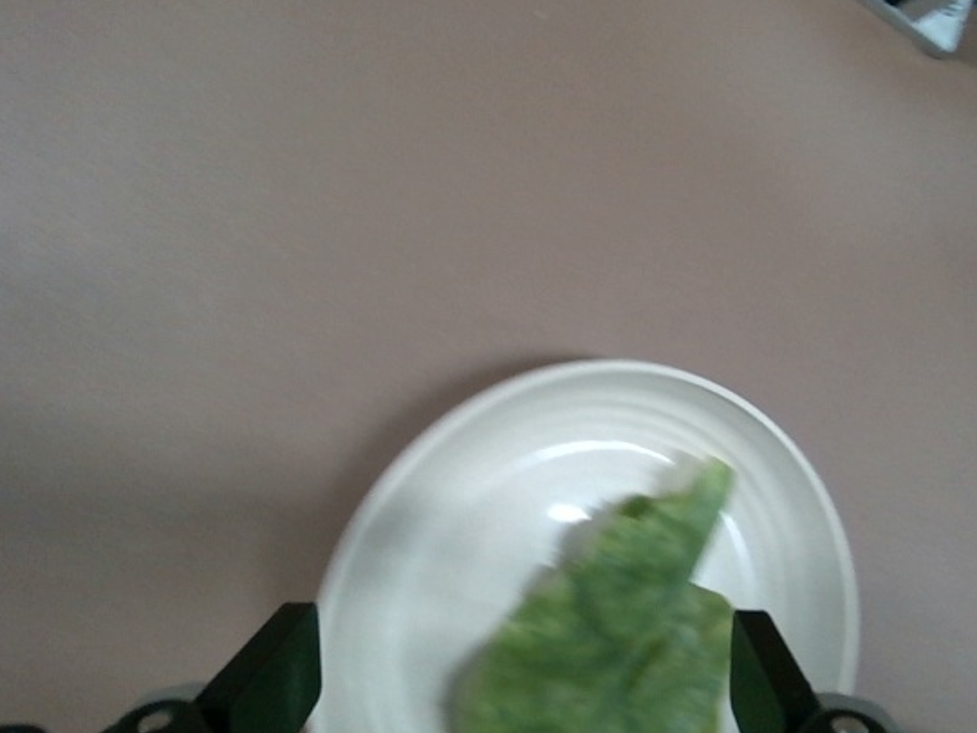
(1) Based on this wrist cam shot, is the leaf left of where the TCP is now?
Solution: No
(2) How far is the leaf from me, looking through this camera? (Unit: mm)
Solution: Around 247 mm
